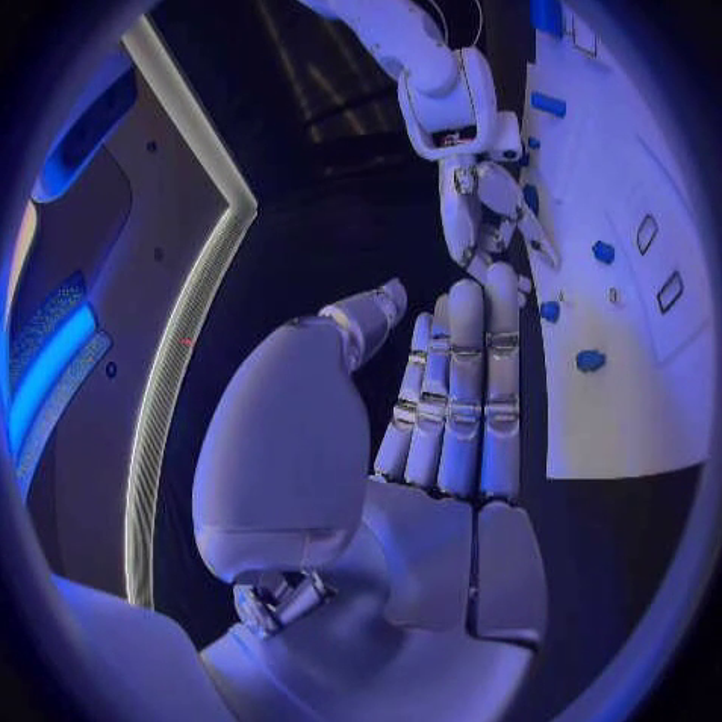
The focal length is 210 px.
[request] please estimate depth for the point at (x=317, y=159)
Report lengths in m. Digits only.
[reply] 1.163
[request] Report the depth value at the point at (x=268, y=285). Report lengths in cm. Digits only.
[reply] 102.1
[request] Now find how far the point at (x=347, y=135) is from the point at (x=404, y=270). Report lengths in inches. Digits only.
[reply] 36.8
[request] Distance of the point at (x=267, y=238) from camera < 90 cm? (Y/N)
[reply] N
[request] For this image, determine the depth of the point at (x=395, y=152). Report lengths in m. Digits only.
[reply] 1.001
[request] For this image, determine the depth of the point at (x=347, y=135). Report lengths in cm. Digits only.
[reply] 100.8
